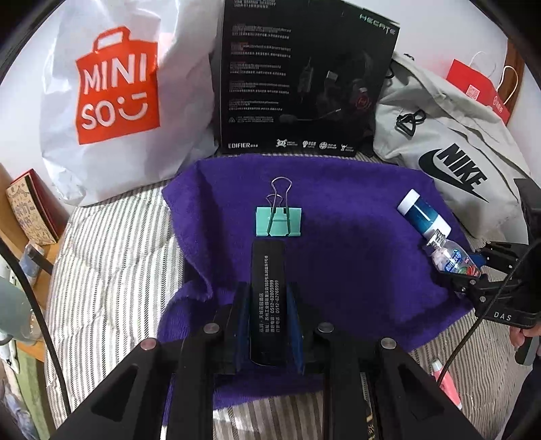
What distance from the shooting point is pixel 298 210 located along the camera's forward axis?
18.8cm

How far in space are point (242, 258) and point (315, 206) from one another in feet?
0.320

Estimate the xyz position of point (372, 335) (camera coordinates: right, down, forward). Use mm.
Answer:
(87, 95, 140)

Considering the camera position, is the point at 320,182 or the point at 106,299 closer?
the point at 106,299

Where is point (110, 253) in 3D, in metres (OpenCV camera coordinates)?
(-0.164, 0.031, 0.165)

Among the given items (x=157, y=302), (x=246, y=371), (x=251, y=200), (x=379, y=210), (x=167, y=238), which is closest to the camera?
(x=246, y=371)

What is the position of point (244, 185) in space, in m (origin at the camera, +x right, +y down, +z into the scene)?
(-0.027, -0.036, 0.212)

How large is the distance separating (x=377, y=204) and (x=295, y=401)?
0.232 meters

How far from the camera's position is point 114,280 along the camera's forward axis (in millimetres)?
149

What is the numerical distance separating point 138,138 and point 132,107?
0.033 meters

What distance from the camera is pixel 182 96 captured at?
15.5 cm

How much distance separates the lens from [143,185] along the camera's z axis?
210 millimetres

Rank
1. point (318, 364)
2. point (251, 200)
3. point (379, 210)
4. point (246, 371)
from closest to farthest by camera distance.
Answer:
1. point (318, 364)
2. point (246, 371)
3. point (251, 200)
4. point (379, 210)

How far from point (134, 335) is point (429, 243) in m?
0.303

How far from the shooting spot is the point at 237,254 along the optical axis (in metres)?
0.175

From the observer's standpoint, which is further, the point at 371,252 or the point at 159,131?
the point at 371,252

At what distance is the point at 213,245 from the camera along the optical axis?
16.6cm

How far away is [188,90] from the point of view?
0.515 ft

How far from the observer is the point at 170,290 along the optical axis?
0.506 ft

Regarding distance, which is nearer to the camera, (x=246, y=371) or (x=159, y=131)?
(x=246, y=371)

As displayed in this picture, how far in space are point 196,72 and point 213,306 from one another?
0.203 m

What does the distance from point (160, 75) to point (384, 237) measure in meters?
0.265

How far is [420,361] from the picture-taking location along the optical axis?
0.411 ft
